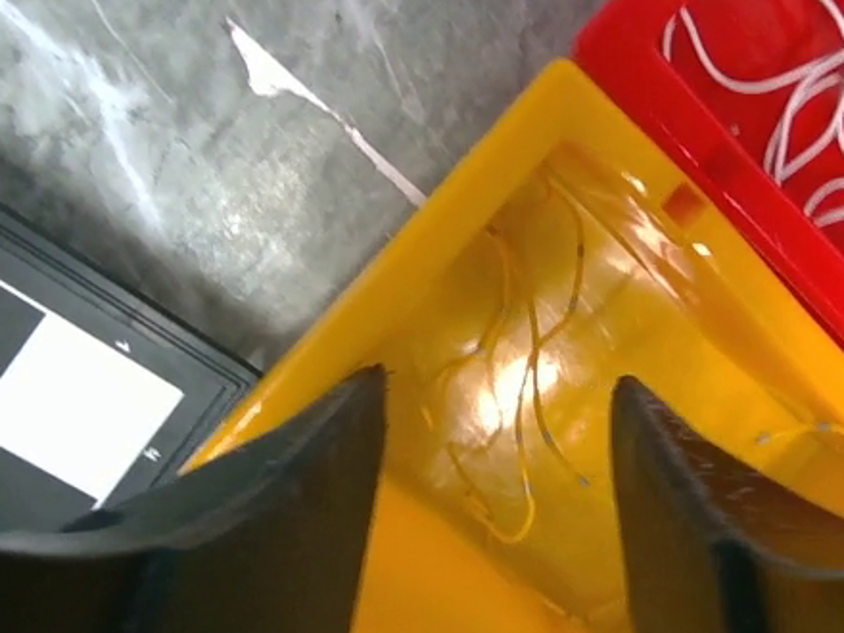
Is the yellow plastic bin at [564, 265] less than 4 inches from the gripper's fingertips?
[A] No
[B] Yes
B
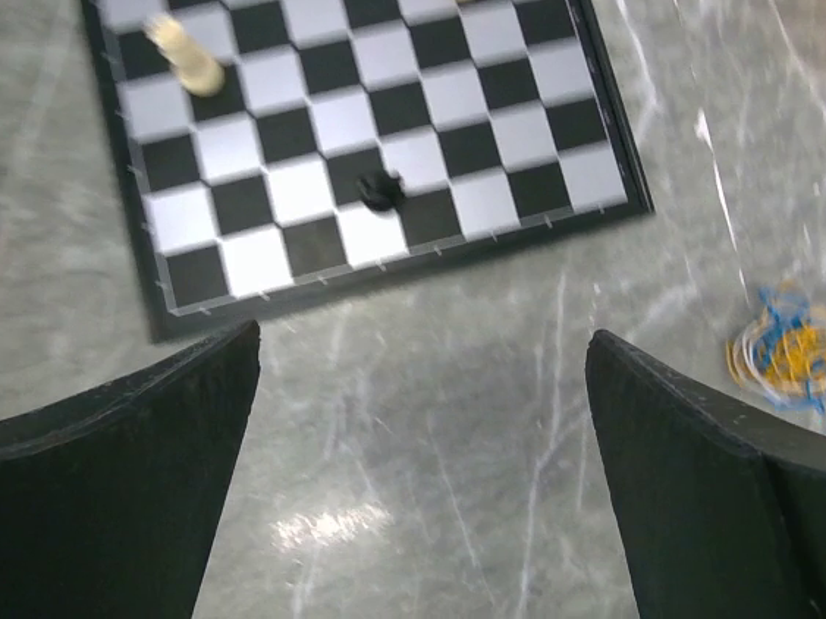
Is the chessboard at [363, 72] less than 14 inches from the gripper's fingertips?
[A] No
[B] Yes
B
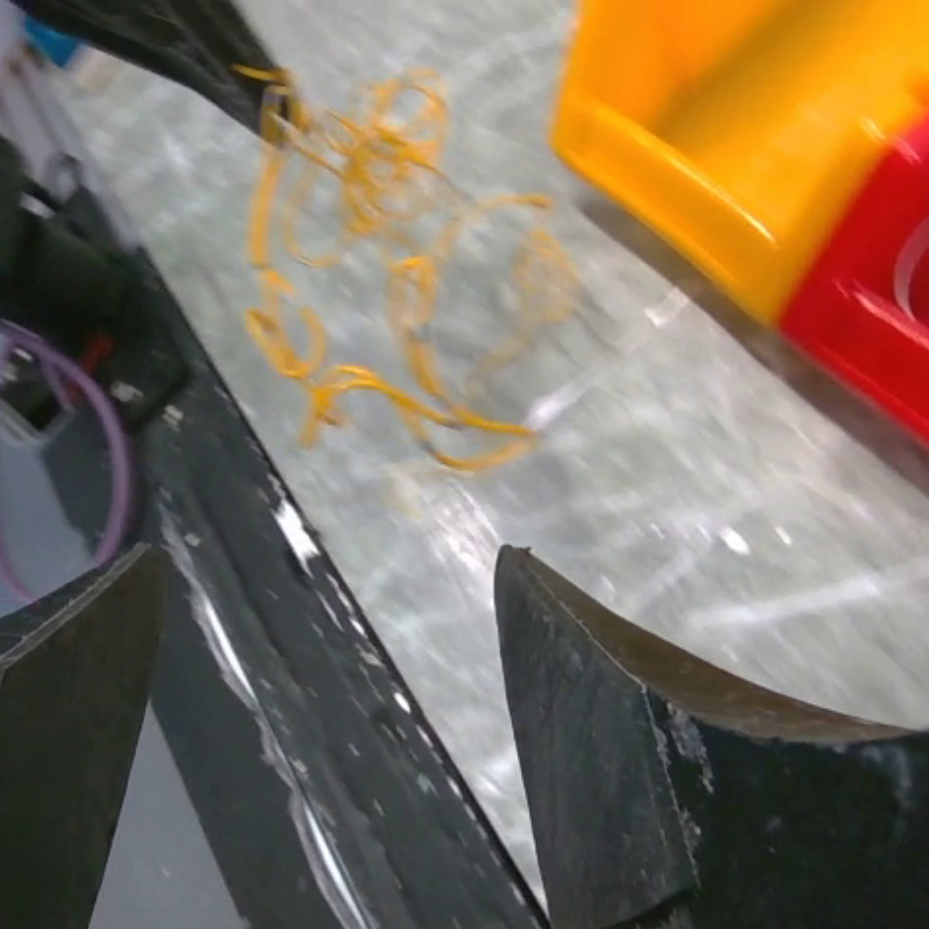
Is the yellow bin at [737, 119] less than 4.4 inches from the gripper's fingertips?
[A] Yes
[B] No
B
